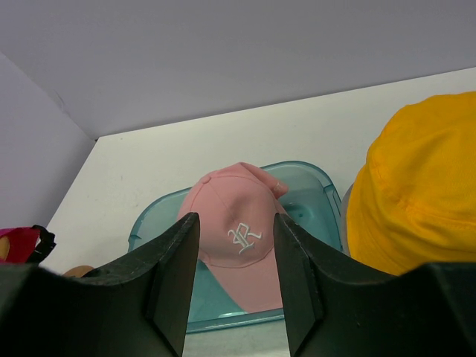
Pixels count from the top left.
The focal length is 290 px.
Which would a lidar pulse from the camera bounce back from sooner: the yellow hat located at (x=410, y=217) or the pink hat located at (x=233, y=200)?

the yellow hat

A laser rangefinder at the camera fires one pulse that strikes both the yellow hat located at (x=410, y=217) and the pink hat located at (x=233, y=200). Does the reflection off the yellow hat located at (x=410, y=217) come back later?

no

To keep the yellow hat located at (x=410, y=217) in view, which half of the photo should you cover, the right or left?

left

Which side of the yellow hat located at (x=410, y=217), left or right, should a spoon go if it must sit between the yellow hat located at (x=410, y=217) and the pink hat located at (x=233, y=200) in the picture?

left

